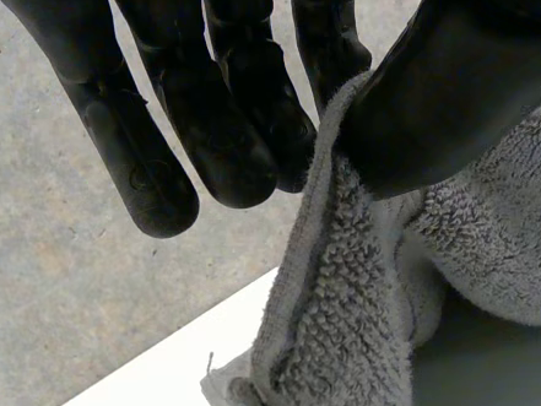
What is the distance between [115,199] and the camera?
59.0 centimetres

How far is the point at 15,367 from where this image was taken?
54.3 cm

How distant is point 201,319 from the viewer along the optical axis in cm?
60.4

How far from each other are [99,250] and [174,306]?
0.11m

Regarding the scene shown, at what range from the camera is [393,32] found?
762 mm

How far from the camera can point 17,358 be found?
0.54 m

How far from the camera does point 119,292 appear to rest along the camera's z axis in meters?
0.59

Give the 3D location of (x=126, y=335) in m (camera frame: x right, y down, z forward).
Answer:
(-0.173, 0.161, 0.589)

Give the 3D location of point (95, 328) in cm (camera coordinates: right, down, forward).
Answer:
(-20.6, 14.8, 57.6)

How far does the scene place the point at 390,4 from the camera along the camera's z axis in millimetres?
761

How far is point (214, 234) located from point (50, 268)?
0.637ft

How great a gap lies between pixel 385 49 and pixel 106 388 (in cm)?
61.6

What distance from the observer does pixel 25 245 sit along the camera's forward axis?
0.55 metres

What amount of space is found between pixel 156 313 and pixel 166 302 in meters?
0.02

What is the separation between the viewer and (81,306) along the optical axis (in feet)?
1.88

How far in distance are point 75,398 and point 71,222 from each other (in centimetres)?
20.2

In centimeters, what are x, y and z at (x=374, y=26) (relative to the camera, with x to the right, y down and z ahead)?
(16.2, -27.3, 74.8)
